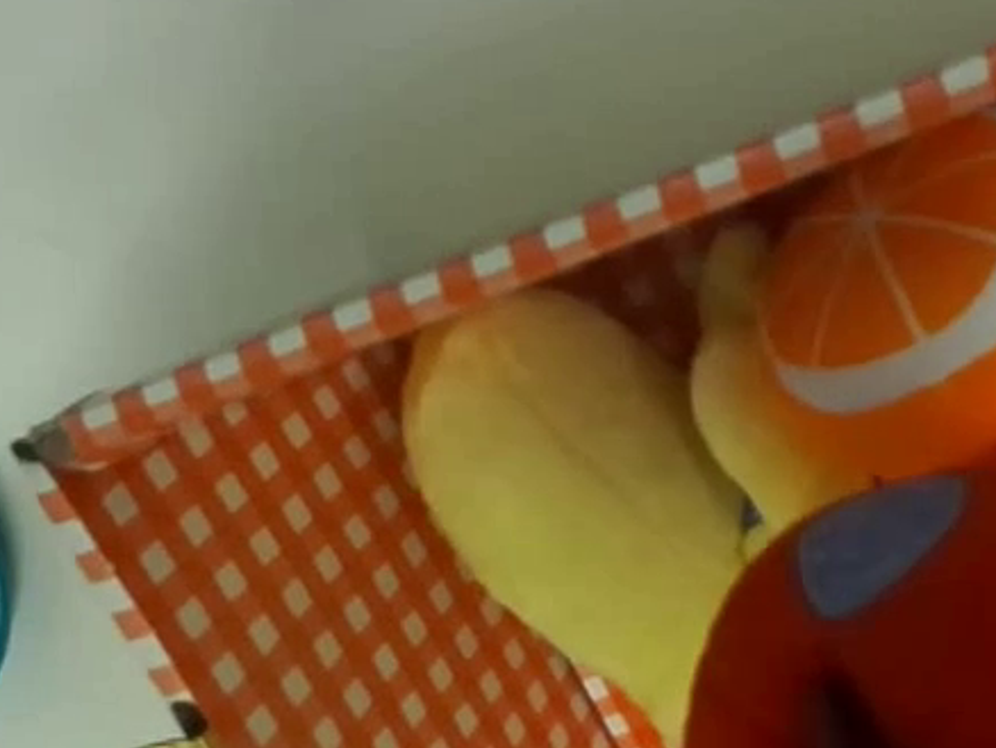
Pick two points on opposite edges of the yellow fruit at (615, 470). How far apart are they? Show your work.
Actual size ≈ 4.9 cm
Opposite edges: (498, 604), (683, 394)
Apparent size = √((683 − 498)² + (604 − 394)²) = 280 px
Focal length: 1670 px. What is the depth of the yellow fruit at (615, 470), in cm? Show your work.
Depth = focal length × actual size ÷ apparent size = 1670 × 4.9 ÷ 280 = 29.2 cm
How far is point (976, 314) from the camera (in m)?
0.230
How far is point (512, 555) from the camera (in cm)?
28.6
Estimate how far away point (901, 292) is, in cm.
23.4
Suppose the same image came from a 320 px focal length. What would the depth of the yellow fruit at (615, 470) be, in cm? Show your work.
Depth = focal length × actual size ÷ apparent size = 320 × 4.9 ÷ 280 = 5.6 cm
